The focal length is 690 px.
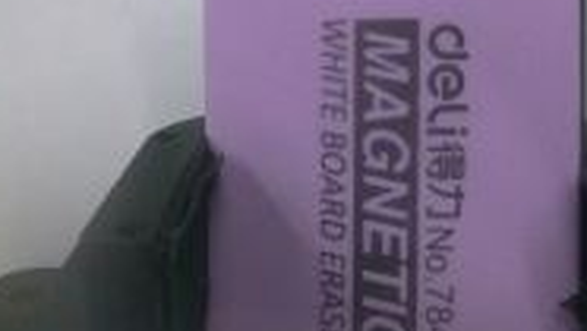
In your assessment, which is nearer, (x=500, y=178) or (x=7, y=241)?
(x=500, y=178)

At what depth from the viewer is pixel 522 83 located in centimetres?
7.7

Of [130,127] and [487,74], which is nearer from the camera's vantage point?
[487,74]

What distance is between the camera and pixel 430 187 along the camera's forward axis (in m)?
0.08

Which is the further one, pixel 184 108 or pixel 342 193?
pixel 184 108

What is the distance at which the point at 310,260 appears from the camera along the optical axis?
0.08m

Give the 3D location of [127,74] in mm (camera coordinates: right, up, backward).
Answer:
(-49, 27, -205)

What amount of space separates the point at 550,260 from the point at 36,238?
14.8cm

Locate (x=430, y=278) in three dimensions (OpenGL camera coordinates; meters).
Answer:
(0.016, -0.013, -0.080)

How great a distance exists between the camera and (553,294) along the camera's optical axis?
0.08 m

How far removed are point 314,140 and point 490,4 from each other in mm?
26

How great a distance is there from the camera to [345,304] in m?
0.08

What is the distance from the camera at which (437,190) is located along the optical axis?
0.08m

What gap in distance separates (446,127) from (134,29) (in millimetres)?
153

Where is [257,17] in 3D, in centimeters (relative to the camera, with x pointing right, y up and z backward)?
(-0.4, 1.8, -8.2)

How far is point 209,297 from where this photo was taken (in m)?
0.09

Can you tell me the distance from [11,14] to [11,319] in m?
0.18

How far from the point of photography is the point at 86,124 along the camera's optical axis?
7.88 inches

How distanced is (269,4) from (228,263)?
0.03m

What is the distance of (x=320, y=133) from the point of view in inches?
3.21
